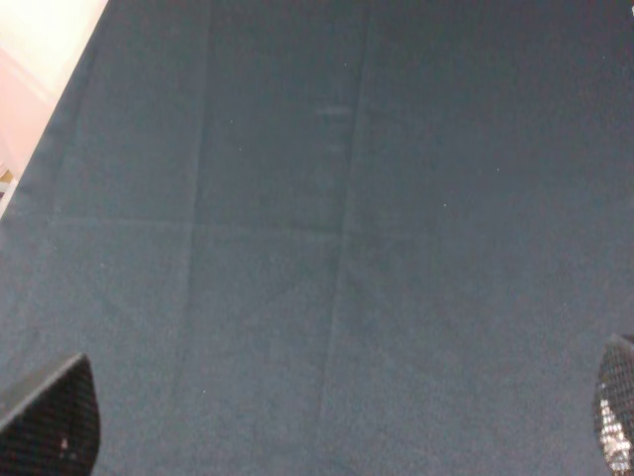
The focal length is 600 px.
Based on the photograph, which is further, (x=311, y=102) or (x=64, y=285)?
(x=311, y=102)

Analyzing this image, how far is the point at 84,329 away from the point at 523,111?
350 mm

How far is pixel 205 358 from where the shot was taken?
36.3 centimetres

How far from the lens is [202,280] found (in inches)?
15.38

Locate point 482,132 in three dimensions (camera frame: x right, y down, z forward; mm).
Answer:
(125, -77, 454)

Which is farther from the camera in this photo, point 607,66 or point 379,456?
point 607,66

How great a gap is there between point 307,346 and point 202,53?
0.27 metres

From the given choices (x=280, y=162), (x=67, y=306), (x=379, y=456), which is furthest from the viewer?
(x=280, y=162)

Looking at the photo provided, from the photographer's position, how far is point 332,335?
37.0 centimetres

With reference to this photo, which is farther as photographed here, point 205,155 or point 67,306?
point 205,155

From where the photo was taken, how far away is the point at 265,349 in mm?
365

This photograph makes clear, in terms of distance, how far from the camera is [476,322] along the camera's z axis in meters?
0.37

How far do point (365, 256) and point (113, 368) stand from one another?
17.0 cm

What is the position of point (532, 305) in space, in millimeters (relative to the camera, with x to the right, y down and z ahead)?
(136, 45, 380)

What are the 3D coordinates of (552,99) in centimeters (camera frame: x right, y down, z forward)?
(18.3, -10.5, 47.1)

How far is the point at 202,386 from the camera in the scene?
0.35m

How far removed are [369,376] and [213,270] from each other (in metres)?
0.12

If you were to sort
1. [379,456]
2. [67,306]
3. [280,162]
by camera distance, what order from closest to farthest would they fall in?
1. [379,456]
2. [67,306]
3. [280,162]

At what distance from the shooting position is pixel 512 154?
443 millimetres

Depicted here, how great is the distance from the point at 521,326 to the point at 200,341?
19.7cm

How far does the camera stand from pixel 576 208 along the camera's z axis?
1.369 feet

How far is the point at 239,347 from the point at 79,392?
0.27 metres

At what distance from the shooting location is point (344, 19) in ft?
1.71
